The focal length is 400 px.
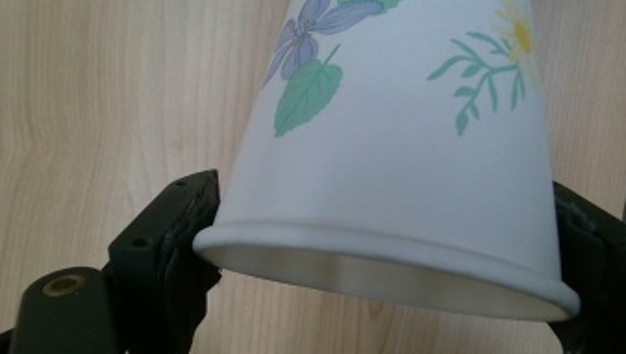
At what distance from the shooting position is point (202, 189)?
0.084 m

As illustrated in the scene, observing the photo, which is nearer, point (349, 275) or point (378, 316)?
point (349, 275)

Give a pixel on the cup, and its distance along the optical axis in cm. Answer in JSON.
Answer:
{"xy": [389, 136], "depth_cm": 5.4}

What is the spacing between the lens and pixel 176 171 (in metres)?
0.200

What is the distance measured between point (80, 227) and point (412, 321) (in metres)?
0.175

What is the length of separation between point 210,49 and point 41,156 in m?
0.097

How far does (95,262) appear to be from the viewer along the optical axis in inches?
7.84

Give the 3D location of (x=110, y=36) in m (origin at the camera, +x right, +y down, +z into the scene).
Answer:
(-0.097, -0.068, 0.196)

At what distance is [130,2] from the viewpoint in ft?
0.642

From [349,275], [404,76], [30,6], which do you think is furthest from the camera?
[30,6]

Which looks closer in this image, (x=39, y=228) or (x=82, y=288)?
(x=82, y=288)

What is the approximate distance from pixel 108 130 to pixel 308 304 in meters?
0.131

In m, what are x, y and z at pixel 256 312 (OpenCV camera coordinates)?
(-0.029, 0.069, 0.204)

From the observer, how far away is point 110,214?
0.653ft

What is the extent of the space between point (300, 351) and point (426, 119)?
18.1 centimetres

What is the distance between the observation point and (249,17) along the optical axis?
0.650 feet

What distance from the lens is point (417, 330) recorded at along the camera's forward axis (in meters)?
0.207

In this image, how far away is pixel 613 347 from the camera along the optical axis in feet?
0.215
